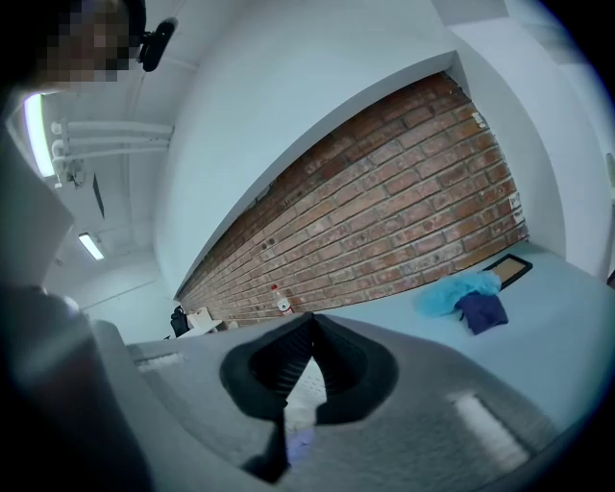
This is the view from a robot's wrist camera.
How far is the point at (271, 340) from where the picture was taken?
Its depth is about 67 millimeters.
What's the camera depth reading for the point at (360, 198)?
The depth is 505 millimeters.
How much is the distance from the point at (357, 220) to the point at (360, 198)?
83 millimeters
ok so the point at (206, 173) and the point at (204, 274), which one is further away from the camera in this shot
The point at (204, 274) is the more distant one.
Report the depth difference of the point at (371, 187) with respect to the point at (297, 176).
-123 millimeters.
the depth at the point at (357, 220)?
I'd say 529 millimeters.
